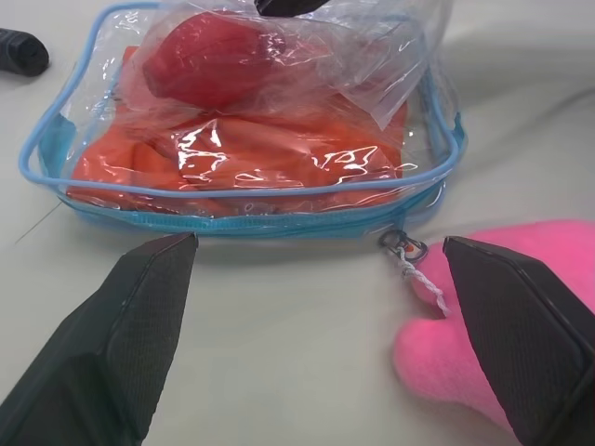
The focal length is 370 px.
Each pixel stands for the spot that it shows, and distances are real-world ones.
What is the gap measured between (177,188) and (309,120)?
0.278ft

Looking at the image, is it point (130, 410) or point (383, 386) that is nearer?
point (130, 410)

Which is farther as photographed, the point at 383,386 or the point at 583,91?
the point at 583,91

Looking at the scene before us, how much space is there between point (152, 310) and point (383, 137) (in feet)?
0.56

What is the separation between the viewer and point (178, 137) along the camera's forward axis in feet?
0.68

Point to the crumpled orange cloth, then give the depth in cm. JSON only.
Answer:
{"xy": [250, 166], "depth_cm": 20.1}

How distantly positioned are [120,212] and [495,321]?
175 mm

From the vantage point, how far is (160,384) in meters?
0.07

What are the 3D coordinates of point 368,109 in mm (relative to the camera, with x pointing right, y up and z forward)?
(42, 69, 219)

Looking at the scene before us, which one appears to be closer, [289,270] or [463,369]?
[463,369]

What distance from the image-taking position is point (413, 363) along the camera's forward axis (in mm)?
151

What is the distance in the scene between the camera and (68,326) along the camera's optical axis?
6.0 cm

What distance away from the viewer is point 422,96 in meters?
0.23

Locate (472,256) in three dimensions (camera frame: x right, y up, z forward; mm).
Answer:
(42, -8, 88)

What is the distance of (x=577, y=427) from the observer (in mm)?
58

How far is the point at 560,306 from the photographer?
6.3 cm

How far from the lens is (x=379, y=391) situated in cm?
15.3

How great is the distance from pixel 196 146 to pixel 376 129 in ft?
0.34
